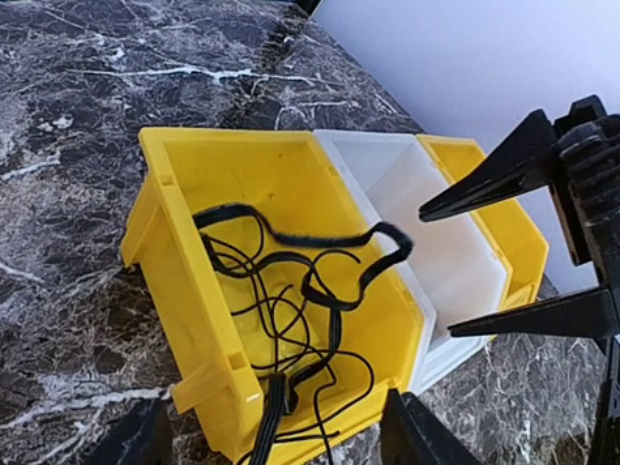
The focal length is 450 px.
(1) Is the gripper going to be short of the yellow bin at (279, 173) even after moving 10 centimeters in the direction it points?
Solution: Yes
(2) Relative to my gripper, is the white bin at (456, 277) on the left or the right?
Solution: Right
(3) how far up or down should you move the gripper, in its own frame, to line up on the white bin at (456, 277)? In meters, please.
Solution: 0.11 meters down
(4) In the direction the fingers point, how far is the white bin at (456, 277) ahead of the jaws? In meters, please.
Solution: 0.20 meters
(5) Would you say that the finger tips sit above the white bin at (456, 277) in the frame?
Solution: No
